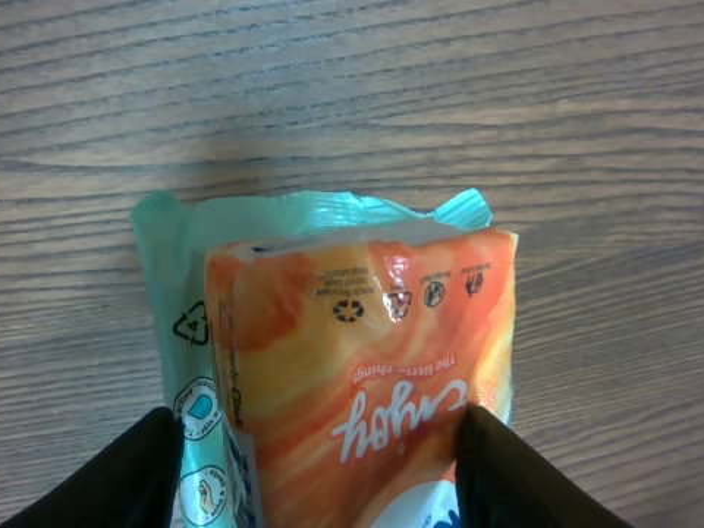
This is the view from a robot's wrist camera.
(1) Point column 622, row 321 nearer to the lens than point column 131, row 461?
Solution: Nope
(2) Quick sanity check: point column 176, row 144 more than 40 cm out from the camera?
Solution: Nope
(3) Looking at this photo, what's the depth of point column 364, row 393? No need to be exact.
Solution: Roughly 8 cm
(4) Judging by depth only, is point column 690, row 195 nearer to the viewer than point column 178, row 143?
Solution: Nope
